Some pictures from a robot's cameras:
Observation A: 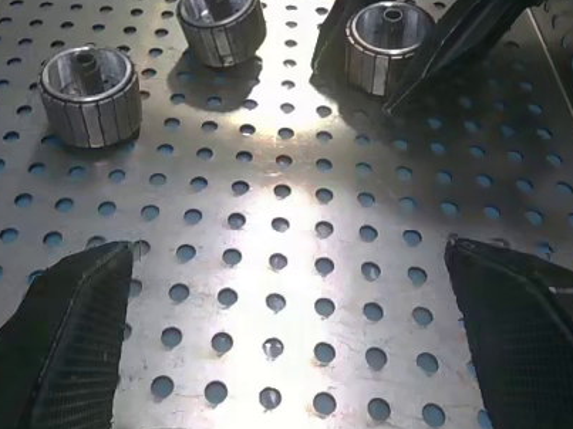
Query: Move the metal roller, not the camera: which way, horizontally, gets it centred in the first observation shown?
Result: right
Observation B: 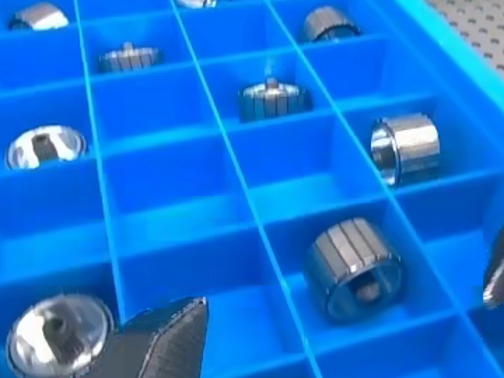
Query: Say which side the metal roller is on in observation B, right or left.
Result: right
